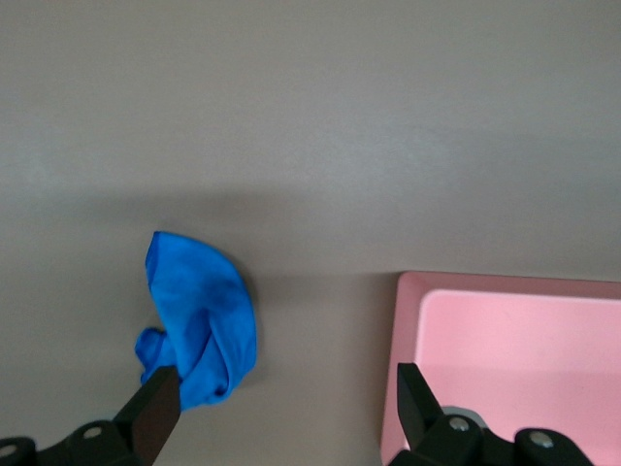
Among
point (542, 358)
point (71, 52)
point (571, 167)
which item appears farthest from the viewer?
point (542, 358)

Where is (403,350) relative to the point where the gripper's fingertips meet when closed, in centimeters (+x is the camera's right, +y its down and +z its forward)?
(9.8, 5.3, 19.9)

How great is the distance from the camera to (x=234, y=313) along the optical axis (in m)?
0.39

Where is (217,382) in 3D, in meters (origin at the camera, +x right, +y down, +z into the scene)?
(-0.094, 0.146, 0.371)

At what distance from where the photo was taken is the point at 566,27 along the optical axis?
1.207 feet

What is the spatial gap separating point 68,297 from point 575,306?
0.55 meters

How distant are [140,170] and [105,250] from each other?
9.2cm

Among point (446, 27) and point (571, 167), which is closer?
point (446, 27)

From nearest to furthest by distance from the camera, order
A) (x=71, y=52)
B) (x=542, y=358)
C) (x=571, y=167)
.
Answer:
(x=71, y=52) < (x=571, y=167) < (x=542, y=358)

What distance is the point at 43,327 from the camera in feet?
1.29

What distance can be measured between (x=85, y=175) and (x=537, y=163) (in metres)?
0.46

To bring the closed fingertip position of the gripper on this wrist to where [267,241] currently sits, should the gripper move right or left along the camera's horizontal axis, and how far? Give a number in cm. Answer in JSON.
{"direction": "left", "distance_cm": 3.6}

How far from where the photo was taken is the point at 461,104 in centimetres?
37.5

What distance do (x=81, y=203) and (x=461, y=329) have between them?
419 millimetres

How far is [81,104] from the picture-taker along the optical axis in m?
0.36

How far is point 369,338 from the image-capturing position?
0.41 meters

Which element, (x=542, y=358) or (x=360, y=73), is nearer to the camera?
(x=360, y=73)

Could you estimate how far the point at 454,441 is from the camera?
0.318 ft

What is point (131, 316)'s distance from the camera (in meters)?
0.40

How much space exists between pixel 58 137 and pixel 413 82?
354mm

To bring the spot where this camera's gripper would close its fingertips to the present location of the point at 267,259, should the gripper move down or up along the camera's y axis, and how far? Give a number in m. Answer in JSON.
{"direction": "up", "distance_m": 0.033}

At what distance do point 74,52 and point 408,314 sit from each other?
0.40 metres

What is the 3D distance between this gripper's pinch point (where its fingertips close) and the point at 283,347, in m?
0.25

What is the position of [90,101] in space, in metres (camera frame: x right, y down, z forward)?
(-0.216, -0.129, 0.361)

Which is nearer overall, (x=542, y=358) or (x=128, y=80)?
(x=128, y=80)

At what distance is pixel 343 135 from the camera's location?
376mm

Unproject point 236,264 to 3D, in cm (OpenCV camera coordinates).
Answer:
(-8.0, 3.1, 39.3)
